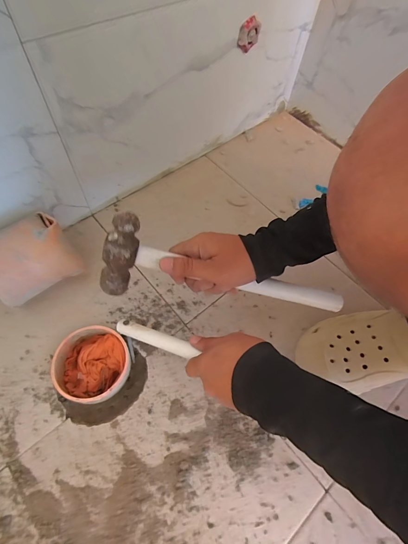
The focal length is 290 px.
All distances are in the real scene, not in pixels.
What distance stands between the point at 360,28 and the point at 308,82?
14.5 cm

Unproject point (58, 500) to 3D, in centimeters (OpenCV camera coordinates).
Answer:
(-18.3, 28.7, 36.6)

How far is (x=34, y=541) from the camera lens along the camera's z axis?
345mm

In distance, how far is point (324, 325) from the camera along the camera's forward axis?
465 mm

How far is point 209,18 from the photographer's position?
455mm

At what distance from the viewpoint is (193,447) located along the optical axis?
40.2cm

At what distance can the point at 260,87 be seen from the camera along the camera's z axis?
64.9 centimetres

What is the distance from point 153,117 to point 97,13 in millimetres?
168

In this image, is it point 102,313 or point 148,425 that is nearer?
point 148,425

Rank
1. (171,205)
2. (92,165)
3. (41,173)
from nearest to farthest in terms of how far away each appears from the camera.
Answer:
(41,173) < (92,165) < (171,205)

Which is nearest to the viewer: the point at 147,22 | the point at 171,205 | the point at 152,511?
the point at 152,511

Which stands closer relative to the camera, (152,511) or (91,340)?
(152,511)

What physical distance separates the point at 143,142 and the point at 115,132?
61 millimetres

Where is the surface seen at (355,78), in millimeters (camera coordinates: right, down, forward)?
(318, -406, 611)

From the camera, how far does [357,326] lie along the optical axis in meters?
0.450

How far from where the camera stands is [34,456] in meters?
0.388

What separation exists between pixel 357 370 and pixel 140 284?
0.364 m

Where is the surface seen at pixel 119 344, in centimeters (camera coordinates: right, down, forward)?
(-13.1, 11.3, 45.1)

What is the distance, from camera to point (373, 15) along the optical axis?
534mm

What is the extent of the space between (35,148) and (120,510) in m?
0.500

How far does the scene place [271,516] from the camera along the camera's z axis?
372mm

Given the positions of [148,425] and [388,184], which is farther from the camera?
[148,425]

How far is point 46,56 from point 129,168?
8.67 inches
